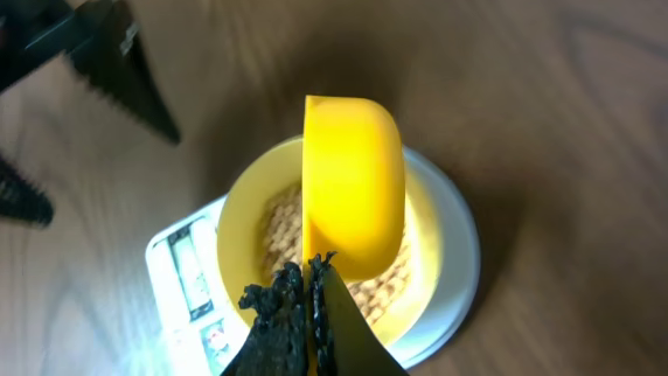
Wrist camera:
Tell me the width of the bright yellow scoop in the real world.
Somewhere near 3.2 centimeters.
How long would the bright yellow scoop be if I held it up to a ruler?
That's around 5.9 centimeters.
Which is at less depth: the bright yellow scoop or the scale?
The bright yellow scoop is closer to the camera.
